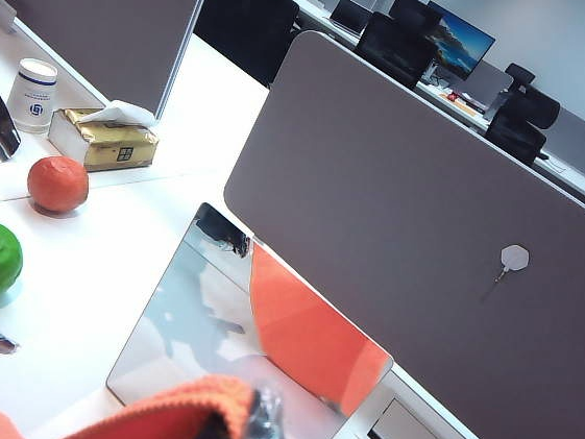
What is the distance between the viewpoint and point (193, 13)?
77.0 cm

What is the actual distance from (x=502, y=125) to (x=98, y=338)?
259.9 centimetres

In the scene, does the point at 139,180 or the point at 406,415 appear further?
the point at 139,180

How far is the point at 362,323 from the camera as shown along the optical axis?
0.704 meters

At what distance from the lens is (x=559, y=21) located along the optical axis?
3.922 meters

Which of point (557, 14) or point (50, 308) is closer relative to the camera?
point (50, 308)

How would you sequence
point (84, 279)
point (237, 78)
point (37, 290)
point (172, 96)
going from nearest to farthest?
point (37, 290)
point (84, 279)
point (172, 96)
point (237, 78)

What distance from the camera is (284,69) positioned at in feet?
2.272

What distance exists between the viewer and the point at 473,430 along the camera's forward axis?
25.32 inches

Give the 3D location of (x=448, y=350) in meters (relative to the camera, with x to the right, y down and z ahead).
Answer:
(0.209, 0.176, 0.639)

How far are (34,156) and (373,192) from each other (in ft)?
1.665

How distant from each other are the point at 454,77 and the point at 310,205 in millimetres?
3480

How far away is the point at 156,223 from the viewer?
723 mm

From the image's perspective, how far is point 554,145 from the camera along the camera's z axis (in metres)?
3.602

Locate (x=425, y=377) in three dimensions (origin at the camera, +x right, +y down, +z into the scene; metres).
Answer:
(0.186, 0.221, 0.666)

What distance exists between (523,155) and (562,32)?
2076 millimetres

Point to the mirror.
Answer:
(232, 333)

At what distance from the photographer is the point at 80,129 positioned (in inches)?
28.27
